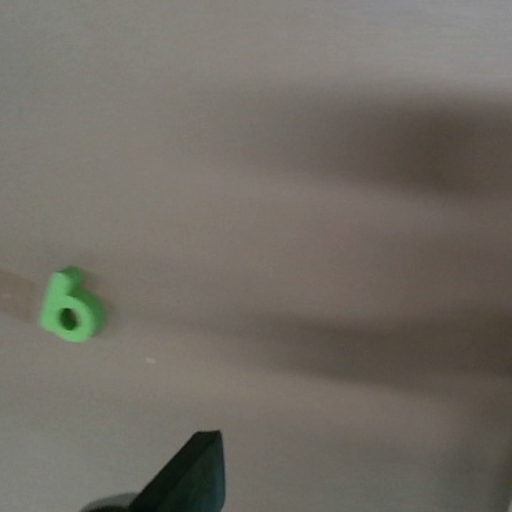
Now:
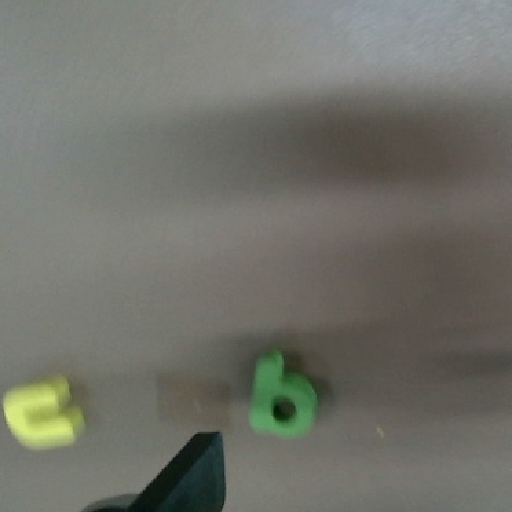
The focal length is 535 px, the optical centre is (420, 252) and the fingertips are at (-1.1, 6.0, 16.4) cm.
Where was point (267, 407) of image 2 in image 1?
[55, 311]
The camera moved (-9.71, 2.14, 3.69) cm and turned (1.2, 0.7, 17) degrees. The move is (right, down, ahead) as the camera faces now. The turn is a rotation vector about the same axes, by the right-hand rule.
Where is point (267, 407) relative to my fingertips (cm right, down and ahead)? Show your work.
Same point in image 1: (55, 311)
Lens distortion: small
Corrected for the turn = (55, 311) rotated by (-1.2, -0.7, -17) degrees = (79, 429)
Shift in x = 79 - 267 = -188 px
Pixels from centre = 79 - 420 = -341 px
Depth = (focal length · move right - pixels from centre · move ahead) / shift = (535 · (-9.71) - (-341) · 3.69) / (-188) = (-5194.85 - (-1258.29)) / (-188) = -3936.56 / (-188) = 20.9 cm
Right of the camera = (x - centre x) · depth / focal length = (267 - 420) · 20.9 / 535 = -6.0 cm
Down from the camera = (y - centre y) · depth / focal length = (407 - 252) · 20.9 / 535 = 6.1 cm
From the fingertips = (right, down, depth) - fingertips = (-6.0, 6.1, 20.9) - (-1.1, 6.0, 16.4) = (-4.9, 0.1, 4.5) cm
Between the fingers? no
